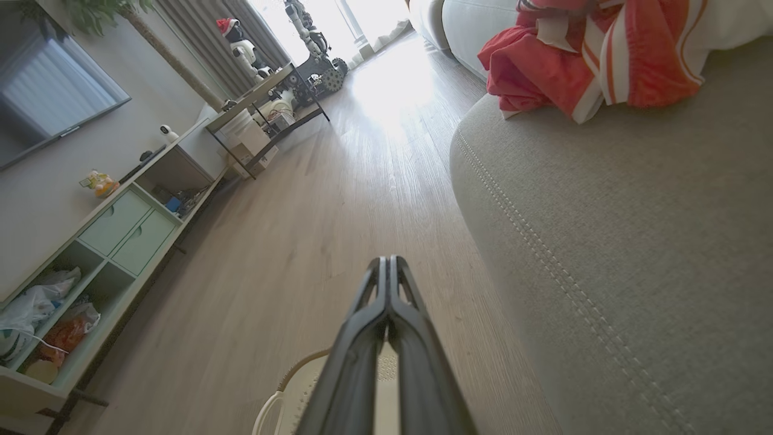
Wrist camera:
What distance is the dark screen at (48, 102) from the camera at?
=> About 170.1 cm
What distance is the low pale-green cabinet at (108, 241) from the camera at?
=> About 138.5 cm
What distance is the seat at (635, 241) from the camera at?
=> About 18.3 cm
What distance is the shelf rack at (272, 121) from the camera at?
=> About 275.9 cm
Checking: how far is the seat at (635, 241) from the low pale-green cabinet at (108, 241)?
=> About 189.0 cm
